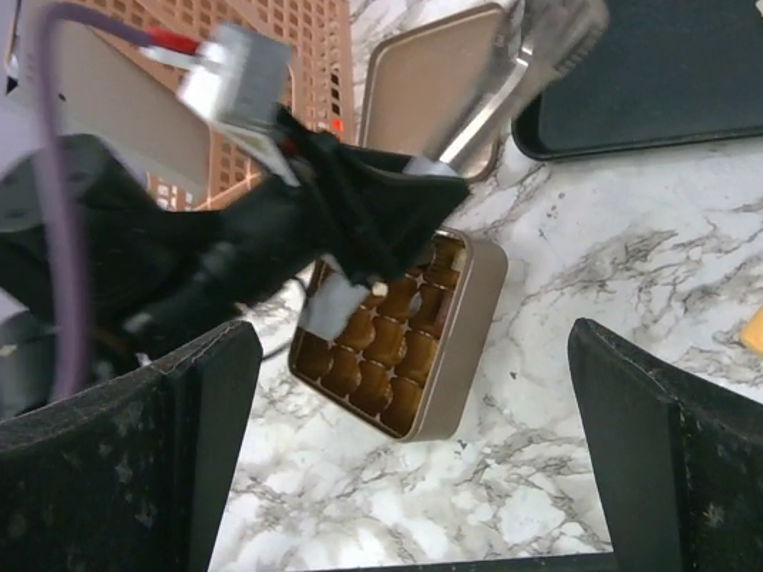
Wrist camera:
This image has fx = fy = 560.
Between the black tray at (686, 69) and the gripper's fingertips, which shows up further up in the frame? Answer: the black tray at (686, 69)
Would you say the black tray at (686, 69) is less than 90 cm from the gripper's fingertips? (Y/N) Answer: Y
